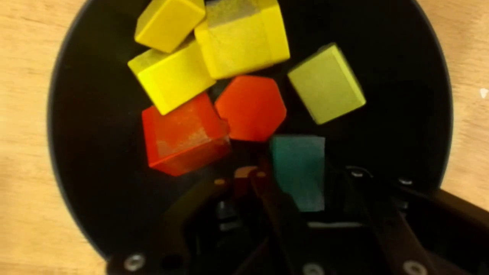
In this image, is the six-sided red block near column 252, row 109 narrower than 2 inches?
Yes.
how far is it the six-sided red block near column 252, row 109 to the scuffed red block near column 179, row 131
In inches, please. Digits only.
1.5
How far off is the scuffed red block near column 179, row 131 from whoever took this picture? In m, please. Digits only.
0.138
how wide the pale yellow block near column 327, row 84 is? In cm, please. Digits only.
2.8
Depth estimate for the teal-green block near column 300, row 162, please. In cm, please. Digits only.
14.5
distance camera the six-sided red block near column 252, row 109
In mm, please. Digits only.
139
